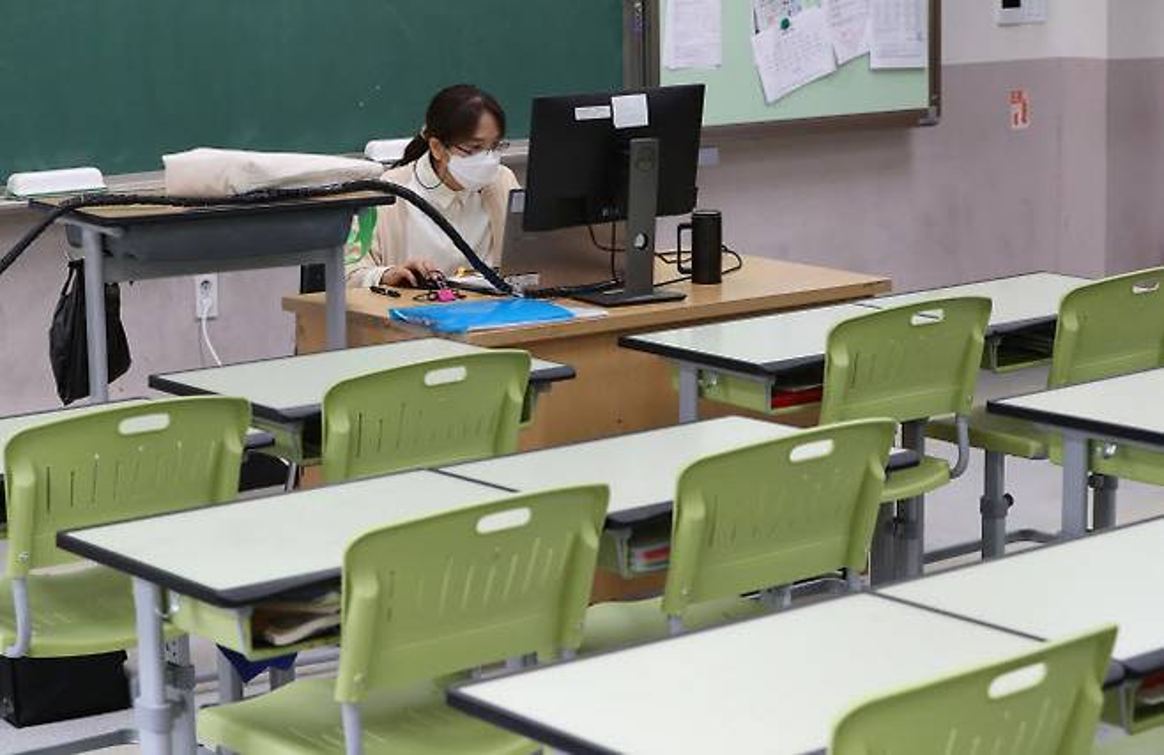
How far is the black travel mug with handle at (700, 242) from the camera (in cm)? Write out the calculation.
Endpoints: (702, 209), (701, 285)
Real size ≈ 18.9 cm
Size in the image = √((702 − 701)² + (285 − 209)²) = 76 px
Focal length ≈ 3480 px
Distance from the camera = focal length × real size / size in the image = 3480 × 18.9 / 76 = 865.4 cm
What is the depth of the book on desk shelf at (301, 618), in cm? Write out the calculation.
Endpoints: (251, 630), (340, 612)
Real size ≈ 12.6 cm
Size in the image = √((340 − 251)² + (630 − 612)²) = 91 px
Distance from the camera = focal length × real size / size in the image = 3480 × 12.6 / 91 = 481.8 cm
